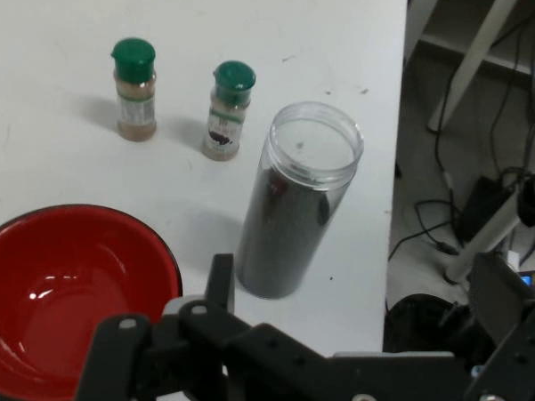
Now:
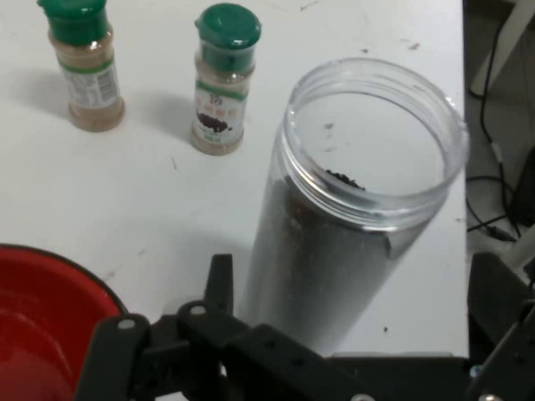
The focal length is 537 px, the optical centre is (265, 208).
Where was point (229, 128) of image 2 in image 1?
[230, 142]
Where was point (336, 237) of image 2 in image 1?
[296, 195]
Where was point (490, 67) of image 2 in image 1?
[443, 107]
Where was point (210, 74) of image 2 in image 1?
[220, 105]
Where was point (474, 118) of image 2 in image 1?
[430, 151]
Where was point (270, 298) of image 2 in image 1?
[257, 243]
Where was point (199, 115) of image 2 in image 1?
[210, 132]
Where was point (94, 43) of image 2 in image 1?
[144, 83]
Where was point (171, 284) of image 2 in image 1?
[188, 244]
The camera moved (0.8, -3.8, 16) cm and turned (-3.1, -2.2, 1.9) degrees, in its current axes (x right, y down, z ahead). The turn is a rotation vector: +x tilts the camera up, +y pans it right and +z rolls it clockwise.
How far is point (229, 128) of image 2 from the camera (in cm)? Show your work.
In image 1: (230, 142)
Lens distortion: small
Without the rotation = (230, 142) rotated by (3.1, 2.2, -1.9) degrees = (248, 113)
Disparity in x = 248 - 229 = 19 px
Pixels from centre = 248 - 265 = -17 px
Depth = (focal length * move right - pixels from centre * move ahead) / disparity = (537 * 0.8 - (-17) * 16) / 19 = (429.6 - (-272)) / 19 = 701.6 / 19 = 36.9 cm
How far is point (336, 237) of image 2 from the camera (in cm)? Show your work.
In image 1: (296, 195)
Lens distortion: small
Without the rotation = (296, 195) rotated by (3.1, 2.2, -1.9) degrees = (316, 164)
Disparity in y = 164 - 237 = -73 px
Pixels from centre = 164 - 208 = -44 px
Depth = (focal length * move down - pixels from centre * move ahead) / disparity = (537 * (-3.8) - (-44) * 16) / (-73) = (-2040.6 - (-704)) / (-73) = -1336.6 / (-73) = 18.3 cm
